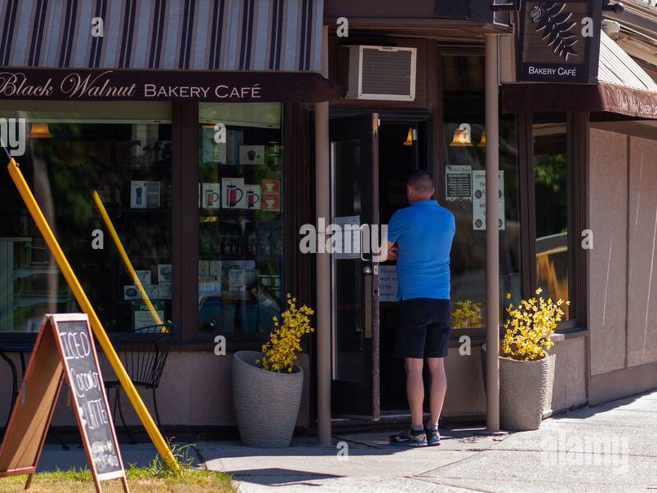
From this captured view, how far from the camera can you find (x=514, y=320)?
1143cm

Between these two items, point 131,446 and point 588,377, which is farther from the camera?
point 588,377

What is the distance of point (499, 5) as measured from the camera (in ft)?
34.8

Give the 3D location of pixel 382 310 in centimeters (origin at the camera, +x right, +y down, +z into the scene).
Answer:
(49, 59, 1217)

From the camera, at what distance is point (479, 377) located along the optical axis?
11.6 metres

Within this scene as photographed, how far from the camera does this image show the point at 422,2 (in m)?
10.7

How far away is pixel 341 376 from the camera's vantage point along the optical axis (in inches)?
433

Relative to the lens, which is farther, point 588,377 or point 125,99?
point 588,377

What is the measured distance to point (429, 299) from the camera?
413 inches

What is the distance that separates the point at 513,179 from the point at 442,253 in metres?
1.97

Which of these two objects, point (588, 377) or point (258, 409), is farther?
point (588, 377)

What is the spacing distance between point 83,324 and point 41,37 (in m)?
2.89

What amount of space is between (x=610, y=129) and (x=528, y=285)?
94.7 inches

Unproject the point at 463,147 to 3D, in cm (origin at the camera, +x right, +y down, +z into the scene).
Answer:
(118, -87, 1171)

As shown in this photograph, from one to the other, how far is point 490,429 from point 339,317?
1.59 m

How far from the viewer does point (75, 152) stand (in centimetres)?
1083

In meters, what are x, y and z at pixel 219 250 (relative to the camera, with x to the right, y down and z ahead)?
(-0.90, 0.03, 10.96)

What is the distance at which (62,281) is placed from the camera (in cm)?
1087

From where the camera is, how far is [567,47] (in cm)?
1071

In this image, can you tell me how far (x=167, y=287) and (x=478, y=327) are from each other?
2.78 meters

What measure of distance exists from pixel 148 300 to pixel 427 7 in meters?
3.25
